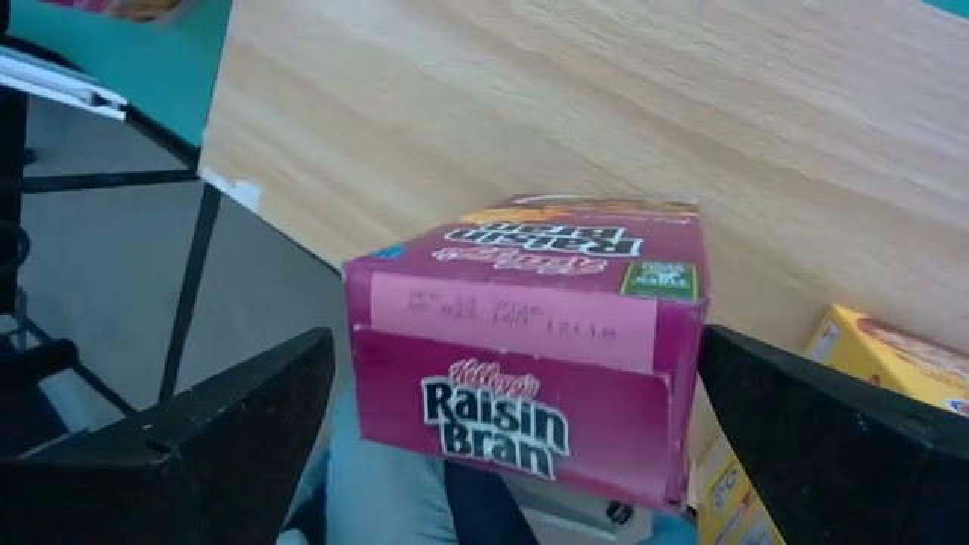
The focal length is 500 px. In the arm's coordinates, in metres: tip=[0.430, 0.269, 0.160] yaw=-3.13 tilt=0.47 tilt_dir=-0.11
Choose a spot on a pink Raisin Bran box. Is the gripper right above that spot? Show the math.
Pink Raisin Bran box: pixel (529, 348)
Spot straight below the gripper: (531, 357)
Offset right in the picture ≈ 0.004 m
Offset up in the picture ≈ 0.008 m
Picture right, in the arm's axes = (cos(yaw), sin(yaw)) = (cos(-3.13), sin(-3.13)) = (-1.000, -0.012)
Picture up, in the arm's axes = (-sin(yaw), cos(yaw)) = (0.012, -1.000)
Move = offset right × picture right + offset up × picture up = 0.004 × (-1.000, -0.012) + 0.008 × (0.012, -1.000) = (-0.004, -0.008) m
Target = tip + move = (0.430, 0.269) + (-0.004, -0.008) = (0.426, 0.261) m
Distance to move = √((-0.004)² + (-0.008)²) = 0.009 m
Lined up (within 0.02 m)? 0.009 < 0.02, so yes
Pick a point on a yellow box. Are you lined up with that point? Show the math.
Yellow box: pixel (894, 364)
Spot straight below the gripper: (531, 357)
Offset right in the picture ≈ 0.080 m
Offset up in the picture ≈ -0.014 m
Picture right, in the arm's axes = (cos(yaw), sin(yaw)) = (cos(-3.13), sin(-3.13)) = (-1.000, -0.012)
Picture up, in the arm's axes = (-sin(yaw), cos(yaw)) = (0.012, -1.000)
Move = offset right × picture right + offset up × picture up = 0.080 × (-1.000, -0.012) + (-0.014) × (0.012, -1.000) = (-0.080, 0.013) m
Target = tip + move = (0.430, 0.269) + (-0.080, 0.013) = (0.350, 0.282) m
Distance to move = √((-0.080)² + 0.013²) = 0.081 m
Lined up (within 0.02 m)? 0.081 ≥ 0.02, so no
